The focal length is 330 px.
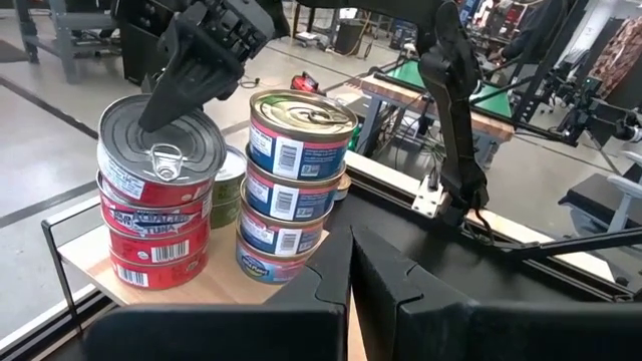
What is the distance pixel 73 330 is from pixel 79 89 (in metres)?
3.212

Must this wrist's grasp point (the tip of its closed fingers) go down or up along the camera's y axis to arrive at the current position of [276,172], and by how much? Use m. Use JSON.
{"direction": "up", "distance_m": 0.027}

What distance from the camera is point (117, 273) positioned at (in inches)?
11.09

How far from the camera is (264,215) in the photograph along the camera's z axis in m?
0.267

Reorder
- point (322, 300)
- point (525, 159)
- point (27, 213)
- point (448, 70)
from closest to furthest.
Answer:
point (322, 300)
point (448, 70)
point (27, 213)
point (525, 159)

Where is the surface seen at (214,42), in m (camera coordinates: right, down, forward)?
(-0.077, -0.099, 0.227)

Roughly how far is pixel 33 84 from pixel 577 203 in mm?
4156

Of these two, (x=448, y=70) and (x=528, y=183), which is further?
(x=528, y=183)

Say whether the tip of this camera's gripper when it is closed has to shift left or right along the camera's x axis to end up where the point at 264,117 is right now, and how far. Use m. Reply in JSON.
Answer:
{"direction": "left", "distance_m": 0.052}

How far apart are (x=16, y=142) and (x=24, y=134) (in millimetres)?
110

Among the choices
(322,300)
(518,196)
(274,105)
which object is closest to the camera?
(322,300)

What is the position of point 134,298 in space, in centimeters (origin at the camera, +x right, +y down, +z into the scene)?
(-16.3, 9.9, 27.8)

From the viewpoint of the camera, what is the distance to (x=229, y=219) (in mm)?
364

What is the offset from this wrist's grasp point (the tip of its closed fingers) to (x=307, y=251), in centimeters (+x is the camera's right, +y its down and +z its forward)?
(-2.5, 4.4, 19.2)

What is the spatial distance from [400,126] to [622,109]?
5.470 feet

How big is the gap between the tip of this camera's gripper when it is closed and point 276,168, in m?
0.143

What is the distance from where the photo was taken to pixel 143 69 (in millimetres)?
2995

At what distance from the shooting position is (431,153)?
2600 millimetres

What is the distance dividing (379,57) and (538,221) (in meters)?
3.298

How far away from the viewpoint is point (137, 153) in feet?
0.749

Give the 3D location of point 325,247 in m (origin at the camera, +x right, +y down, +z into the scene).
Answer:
(0.001, 0.017, 0.084)

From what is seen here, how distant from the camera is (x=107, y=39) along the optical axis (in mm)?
3366

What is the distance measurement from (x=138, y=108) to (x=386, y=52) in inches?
198.32

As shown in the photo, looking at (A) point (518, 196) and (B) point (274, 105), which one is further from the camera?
(A) point (518, 196)

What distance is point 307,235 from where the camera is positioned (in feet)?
0.931

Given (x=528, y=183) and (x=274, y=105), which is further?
(x=528, y=183)

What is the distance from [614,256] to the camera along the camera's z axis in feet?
6.703
